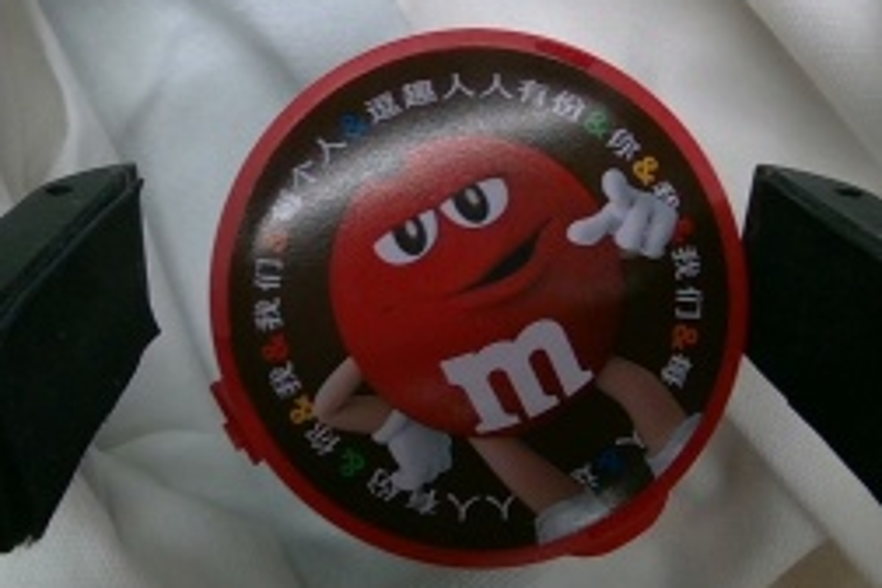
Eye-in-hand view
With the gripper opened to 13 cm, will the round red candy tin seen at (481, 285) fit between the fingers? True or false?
True
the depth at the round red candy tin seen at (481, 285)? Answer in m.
About 0.077 m
